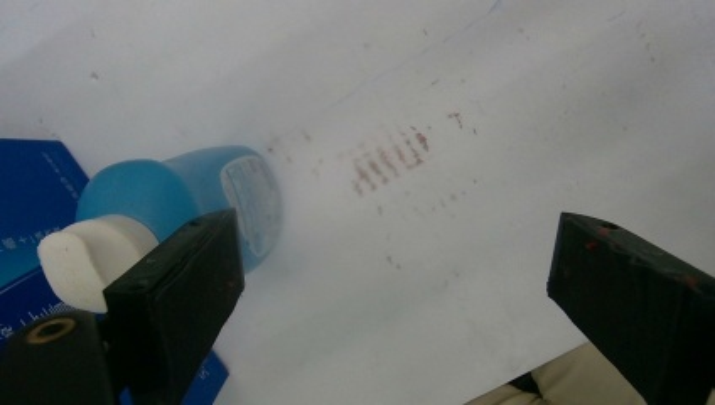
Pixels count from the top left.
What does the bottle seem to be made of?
It seems to be made of plastic.
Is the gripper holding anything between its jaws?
No, the jaws are open with nothing held between them.
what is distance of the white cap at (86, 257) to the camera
11 centimeters
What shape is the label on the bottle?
Roughly oval
